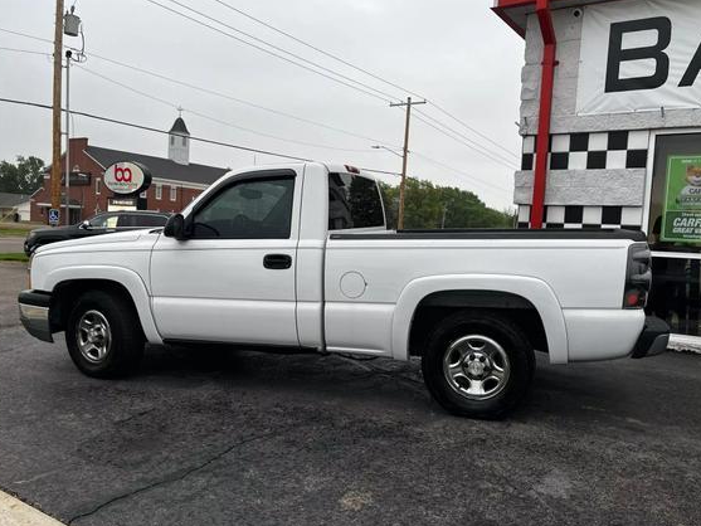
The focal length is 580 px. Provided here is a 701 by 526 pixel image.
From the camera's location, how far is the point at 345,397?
4.62m

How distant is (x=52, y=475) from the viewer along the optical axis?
3138 millimetres

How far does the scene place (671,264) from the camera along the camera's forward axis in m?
6.90

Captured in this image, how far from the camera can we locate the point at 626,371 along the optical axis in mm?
5640

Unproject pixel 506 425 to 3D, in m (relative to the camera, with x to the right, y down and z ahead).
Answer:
(1.07, 1.12, 3.96)

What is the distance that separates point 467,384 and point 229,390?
192 centimetres

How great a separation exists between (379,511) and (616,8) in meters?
6.82

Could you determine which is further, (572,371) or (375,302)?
(572,371)

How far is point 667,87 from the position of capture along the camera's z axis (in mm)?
6807

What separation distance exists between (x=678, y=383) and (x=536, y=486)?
302cm

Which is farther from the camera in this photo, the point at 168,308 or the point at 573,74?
the point at 573,74

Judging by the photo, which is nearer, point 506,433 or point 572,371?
point 506,433

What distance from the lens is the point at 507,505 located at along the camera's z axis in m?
2.85

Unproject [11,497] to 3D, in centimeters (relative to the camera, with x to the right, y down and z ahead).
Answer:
(-165, 115, 288)

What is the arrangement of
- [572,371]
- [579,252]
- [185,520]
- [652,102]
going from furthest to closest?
[652,102], [572,371], [579,252], [185,520]

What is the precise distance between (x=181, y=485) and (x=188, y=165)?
73.6 metres

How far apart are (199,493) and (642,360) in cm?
506

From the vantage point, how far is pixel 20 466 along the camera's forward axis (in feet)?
10.7

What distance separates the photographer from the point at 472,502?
2871 mm

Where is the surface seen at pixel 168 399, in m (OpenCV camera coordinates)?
(-1.39, 1.04, 4.48)

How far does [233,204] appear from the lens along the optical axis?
4676 mm

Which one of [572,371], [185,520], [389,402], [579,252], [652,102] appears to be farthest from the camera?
[652,102]

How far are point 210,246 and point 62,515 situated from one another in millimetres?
2318
